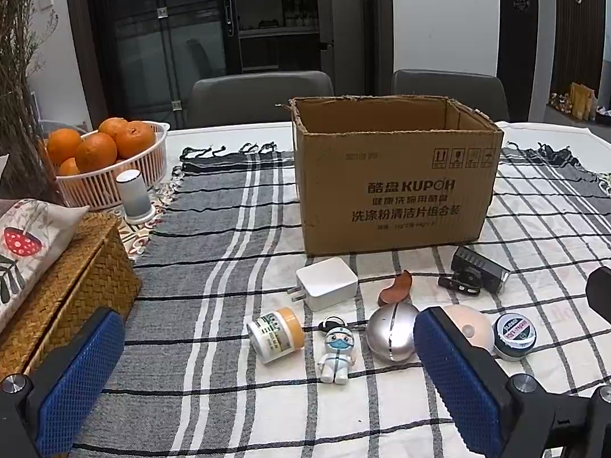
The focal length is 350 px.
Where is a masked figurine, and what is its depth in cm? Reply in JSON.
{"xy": [336, 353], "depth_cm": 27.5}
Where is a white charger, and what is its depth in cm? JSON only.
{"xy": [326, 283], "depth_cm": 34.1}
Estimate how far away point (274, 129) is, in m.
0.790
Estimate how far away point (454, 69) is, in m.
1.459
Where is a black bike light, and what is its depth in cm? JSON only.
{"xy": [479, 273], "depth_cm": 32.5}
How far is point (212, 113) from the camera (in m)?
0.853
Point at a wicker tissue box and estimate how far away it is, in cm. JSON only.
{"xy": [44, 308], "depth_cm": 23.5}
